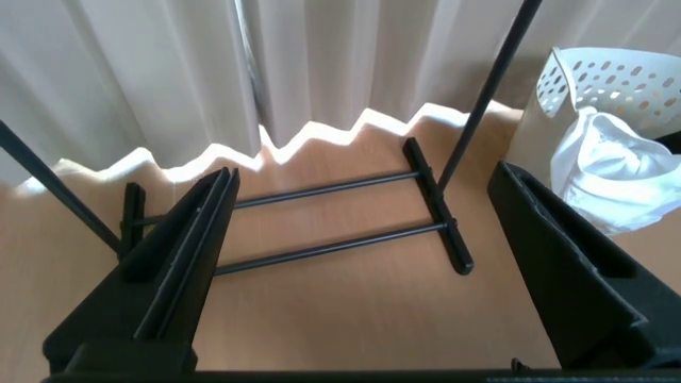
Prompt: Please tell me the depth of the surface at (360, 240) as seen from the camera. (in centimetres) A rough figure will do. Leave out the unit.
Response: 85

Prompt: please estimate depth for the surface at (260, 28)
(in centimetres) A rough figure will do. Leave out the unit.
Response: 68

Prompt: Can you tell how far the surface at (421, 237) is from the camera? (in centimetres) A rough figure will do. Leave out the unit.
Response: 87

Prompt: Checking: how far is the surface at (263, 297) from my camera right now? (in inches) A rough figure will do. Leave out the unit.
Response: 31

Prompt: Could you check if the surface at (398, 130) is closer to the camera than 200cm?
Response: yes

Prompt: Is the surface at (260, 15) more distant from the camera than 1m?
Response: no

